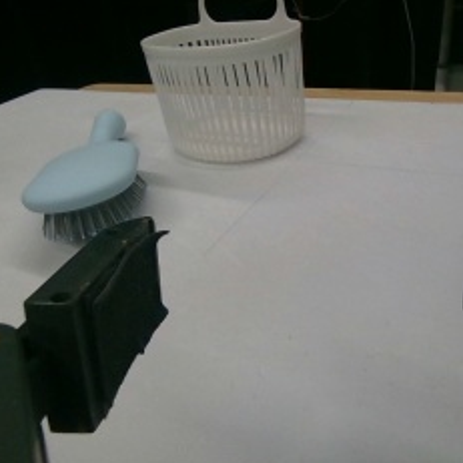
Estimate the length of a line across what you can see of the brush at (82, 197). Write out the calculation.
Real size ~ 8.5 cm
Edges: (44, 234), (135, 147)
Apparent size = sqrt((135 - 44)**2 + (234 - 147)**2) = 126 px
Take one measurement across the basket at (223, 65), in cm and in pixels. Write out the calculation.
Real size ~ 11.9 cm
Edges: (153, 81), (301, 71)
Apparent size = sqrt((301 - 153)**2 + (81 - 71)**2) = 148 px
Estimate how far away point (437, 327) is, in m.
0.192
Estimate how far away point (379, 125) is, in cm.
39.8
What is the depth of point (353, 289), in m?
0.219
